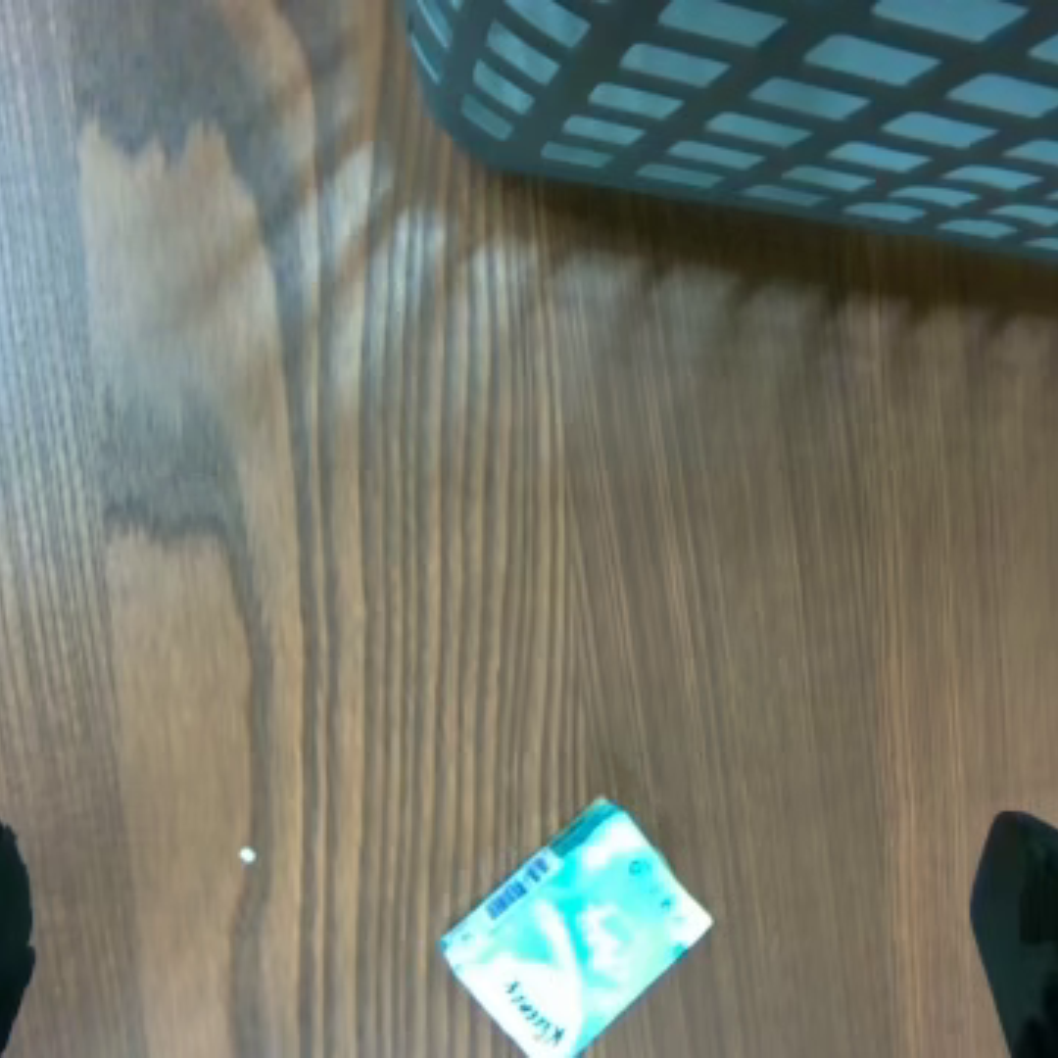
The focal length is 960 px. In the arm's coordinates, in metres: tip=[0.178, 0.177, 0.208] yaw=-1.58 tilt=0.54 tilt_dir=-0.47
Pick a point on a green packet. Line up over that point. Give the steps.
Green packet: pixel (571, 927)
Spot straight below the gripper: (321, 650)
Error right in the picture ≈ 0.078 m
Error up in the picture ≈ -0.088 m
Picture right, in the arm's axes = (cos(yaw), sin(yaw)) = (cos(-1.58), sin(-1.58)) = (-0.009, -1.000)
Picture up, in the arm's axes = (-sin(yaw), cos(yaw)) = (1.000, -0.009)
Move = error right × picture right + error up × picture up = 0.078 × (-0.009, -1.000) + (-0.088) × (1.000, -0.009) = (-0.089, -0.077) m
Target = tip + move = (0.178, 0.177) + (-0.089, -0.077) = (0.089, 0.100) m
Distance to move = √((-0.089)² + (-0.077)²) = 0.118 m
Lined up before the move (within 0.02 m)? 0.118 ≥ 0.02, so no
